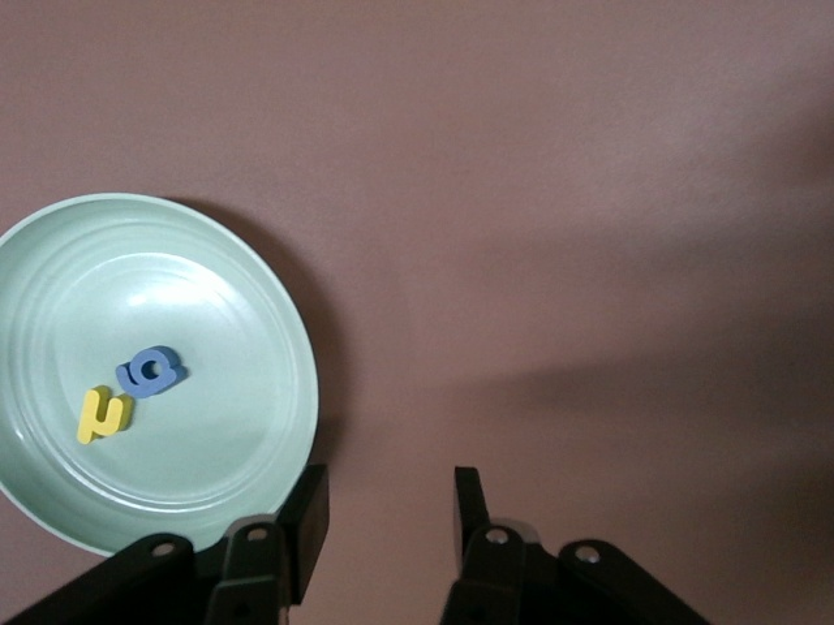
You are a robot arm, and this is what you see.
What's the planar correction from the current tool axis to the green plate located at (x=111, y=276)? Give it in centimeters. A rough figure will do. left 16 cm / up 7 cm
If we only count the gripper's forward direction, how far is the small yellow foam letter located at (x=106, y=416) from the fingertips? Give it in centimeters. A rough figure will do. 12 cm
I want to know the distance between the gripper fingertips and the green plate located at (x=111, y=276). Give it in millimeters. 214 mm
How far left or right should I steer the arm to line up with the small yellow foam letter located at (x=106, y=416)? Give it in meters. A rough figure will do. left 0.17 m
